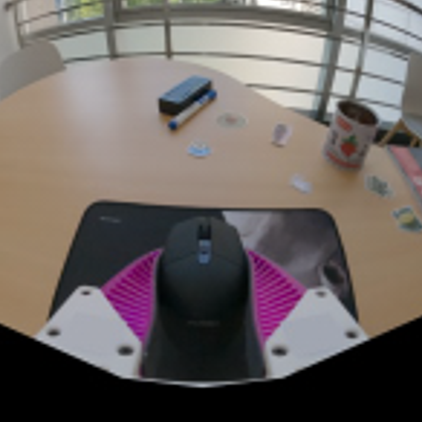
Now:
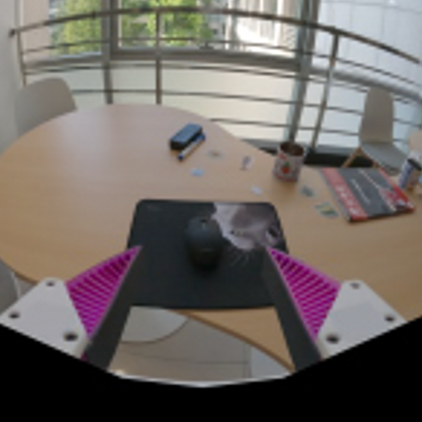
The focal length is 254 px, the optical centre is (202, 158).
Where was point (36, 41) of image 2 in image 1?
[32, 11]
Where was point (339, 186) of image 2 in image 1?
[417, 177]
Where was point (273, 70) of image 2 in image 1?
[300, 28]
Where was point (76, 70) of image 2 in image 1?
[76, 36]
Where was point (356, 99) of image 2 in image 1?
[395, 67]
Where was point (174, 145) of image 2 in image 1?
[165, 107]
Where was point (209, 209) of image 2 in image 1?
[214, 224]
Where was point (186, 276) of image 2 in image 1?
[155, 369]
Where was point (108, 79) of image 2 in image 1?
[112, 42]
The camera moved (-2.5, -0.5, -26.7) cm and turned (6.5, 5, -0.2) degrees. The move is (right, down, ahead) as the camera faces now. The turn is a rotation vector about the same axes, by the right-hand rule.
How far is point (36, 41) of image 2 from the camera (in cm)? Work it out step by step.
In image 1: (32, 11)
Lens distortion: too large to triangulate
Estimated depth: about 167.2 cm
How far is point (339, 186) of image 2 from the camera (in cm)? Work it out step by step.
In image 1: (417, 177)
Lens distortion: too large to triangulate
Estimated depth: about 60.5 cm
